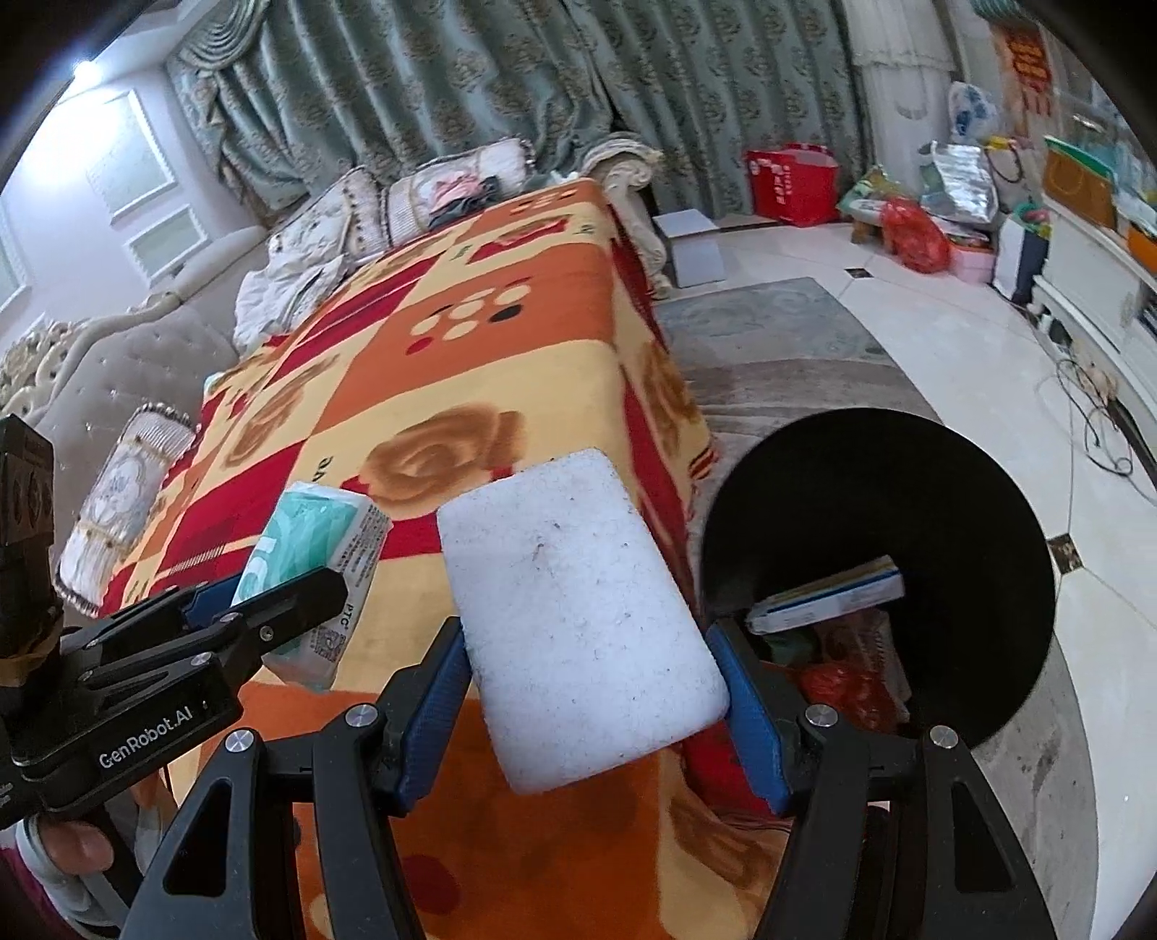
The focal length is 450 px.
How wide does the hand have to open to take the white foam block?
0.054 metres
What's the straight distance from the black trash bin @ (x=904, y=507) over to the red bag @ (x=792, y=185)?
1.852 metres
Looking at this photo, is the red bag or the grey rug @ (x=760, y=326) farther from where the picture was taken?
The red bag
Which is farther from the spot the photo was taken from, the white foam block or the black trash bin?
The black trash bin
